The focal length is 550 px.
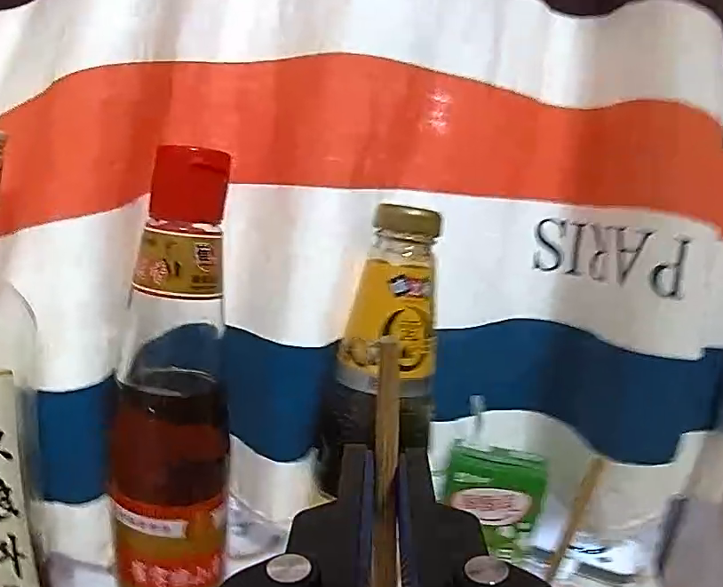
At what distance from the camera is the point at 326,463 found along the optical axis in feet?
0.865

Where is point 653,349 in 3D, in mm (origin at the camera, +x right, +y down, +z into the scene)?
(158, 29, 265)

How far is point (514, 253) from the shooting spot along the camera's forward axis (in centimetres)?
33.0

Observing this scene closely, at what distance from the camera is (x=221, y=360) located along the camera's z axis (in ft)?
0.804

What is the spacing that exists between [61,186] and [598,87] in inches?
12.00

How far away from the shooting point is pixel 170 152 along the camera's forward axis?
21.5cm

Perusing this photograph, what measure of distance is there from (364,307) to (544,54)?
19.8cm

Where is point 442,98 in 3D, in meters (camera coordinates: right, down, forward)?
(0.041, -0.101, 0.267)

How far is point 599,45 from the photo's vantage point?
30.0 cm

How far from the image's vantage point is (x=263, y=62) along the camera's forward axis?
0.256 m

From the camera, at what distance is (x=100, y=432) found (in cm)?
23.3

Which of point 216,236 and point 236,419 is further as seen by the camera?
point 236,419

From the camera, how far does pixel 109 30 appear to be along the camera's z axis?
0.661 ft

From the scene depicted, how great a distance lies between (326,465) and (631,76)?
0.278m

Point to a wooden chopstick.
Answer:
[388,385]

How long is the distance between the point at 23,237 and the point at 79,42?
0.294 feet

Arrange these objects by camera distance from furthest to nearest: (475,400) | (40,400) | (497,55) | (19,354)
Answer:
(475,400) → (497,55) → (40,400) → (19,354)

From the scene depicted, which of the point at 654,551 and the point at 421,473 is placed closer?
the point at 421,473
